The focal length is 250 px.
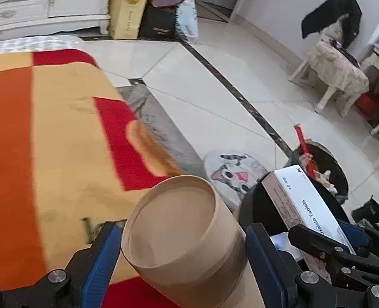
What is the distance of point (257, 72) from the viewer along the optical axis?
193.8 centimetres

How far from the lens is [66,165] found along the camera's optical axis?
226 mm

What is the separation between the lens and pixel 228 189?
2.358 feet

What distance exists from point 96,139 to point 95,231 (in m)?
0.107

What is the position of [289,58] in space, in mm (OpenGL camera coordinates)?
(1097, 1061, -2512)

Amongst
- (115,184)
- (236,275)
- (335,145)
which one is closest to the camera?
(236,275)

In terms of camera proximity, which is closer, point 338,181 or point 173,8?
point 338,181

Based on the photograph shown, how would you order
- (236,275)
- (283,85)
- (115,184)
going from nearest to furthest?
(236,275), (115,184), (283,85)

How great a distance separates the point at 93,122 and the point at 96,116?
0.011 metres

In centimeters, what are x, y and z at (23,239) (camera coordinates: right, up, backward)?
(-13.2, -6.7, -16.3)

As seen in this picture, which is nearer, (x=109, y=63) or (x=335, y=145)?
(x=109, y=63)

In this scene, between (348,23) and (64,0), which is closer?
(64,0)

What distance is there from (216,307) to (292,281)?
0.171 ft

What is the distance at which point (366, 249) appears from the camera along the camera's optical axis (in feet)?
0.563

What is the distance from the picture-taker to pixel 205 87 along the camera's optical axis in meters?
1.457

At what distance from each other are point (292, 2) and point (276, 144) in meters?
2.071

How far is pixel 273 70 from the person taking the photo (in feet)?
6.990

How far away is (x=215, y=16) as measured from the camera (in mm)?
2954

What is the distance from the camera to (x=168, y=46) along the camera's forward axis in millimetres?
1726

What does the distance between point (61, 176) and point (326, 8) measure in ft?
7.295

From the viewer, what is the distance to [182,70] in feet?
4.993

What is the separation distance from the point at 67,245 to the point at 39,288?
0.414ft

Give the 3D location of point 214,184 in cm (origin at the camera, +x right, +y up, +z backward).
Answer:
(7.3, -8.7, -71.6)
